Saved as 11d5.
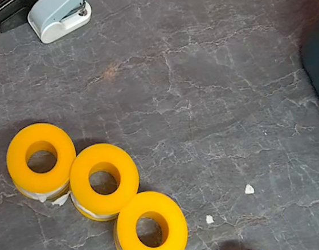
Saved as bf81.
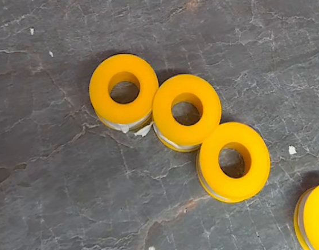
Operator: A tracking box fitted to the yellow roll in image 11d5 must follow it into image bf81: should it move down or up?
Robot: up
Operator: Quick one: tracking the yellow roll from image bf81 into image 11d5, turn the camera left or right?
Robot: left
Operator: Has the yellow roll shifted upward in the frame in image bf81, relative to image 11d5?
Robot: yes
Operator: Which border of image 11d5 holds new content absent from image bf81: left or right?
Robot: right
